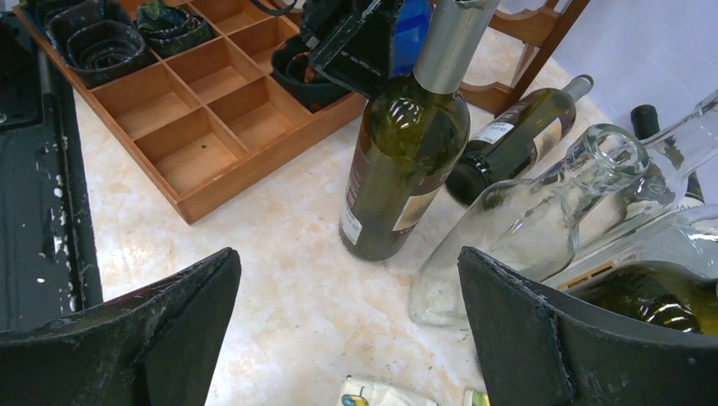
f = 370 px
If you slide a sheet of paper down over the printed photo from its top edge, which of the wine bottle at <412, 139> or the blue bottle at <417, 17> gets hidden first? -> the blue bottle
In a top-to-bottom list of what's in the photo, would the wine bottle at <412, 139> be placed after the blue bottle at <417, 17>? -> yes
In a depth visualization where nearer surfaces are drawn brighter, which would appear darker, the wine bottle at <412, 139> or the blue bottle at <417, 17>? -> the blue bottle
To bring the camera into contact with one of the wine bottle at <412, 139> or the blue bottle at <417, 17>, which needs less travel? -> the wine bottle
